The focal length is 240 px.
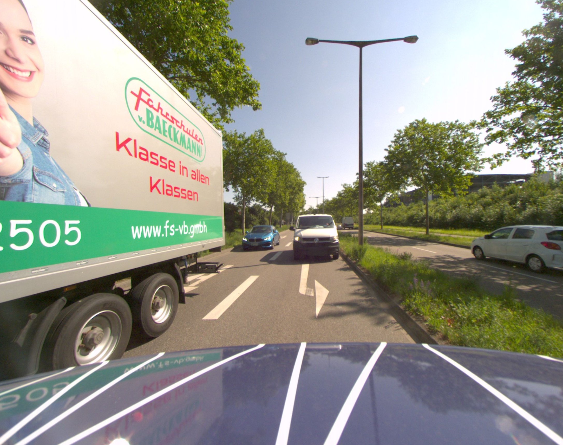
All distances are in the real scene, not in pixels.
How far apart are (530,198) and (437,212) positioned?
17012 mm

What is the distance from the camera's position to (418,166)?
65.4 feet

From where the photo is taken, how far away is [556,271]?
593 cm

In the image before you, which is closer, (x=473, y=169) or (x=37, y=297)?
(x=37, y=297)

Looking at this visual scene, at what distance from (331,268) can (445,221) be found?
120 ft

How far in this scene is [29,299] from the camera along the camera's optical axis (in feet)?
6.25

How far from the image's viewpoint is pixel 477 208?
29.6 m

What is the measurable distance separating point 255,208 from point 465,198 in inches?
1745

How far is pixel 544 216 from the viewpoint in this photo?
797 inches

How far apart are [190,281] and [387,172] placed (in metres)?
21.7

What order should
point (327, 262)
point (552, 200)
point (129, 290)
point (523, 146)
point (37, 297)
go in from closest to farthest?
1. point (37, 297)
2. point (129, 290)
3. point (327, 262)
4. point (523, 146)
5. point (552, 200)

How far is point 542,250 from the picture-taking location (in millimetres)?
6341

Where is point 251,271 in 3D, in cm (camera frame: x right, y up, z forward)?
(-100, -174, 843)

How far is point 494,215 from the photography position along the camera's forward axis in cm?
2708

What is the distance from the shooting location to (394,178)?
21997 millimetres

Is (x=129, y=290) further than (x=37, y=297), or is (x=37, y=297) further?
(x=129, y=290)

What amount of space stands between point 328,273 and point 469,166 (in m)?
21.2

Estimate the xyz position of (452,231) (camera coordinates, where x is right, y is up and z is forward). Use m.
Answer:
(22.78, -1.16, 29.40)

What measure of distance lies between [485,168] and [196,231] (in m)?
25.4

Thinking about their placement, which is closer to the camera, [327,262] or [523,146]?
[327,262]

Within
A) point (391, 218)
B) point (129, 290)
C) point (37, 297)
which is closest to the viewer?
point (37, 297)

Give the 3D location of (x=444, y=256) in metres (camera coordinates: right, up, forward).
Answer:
(7.82, -1.64, 10.63)

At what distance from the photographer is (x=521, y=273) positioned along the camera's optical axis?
7031mm
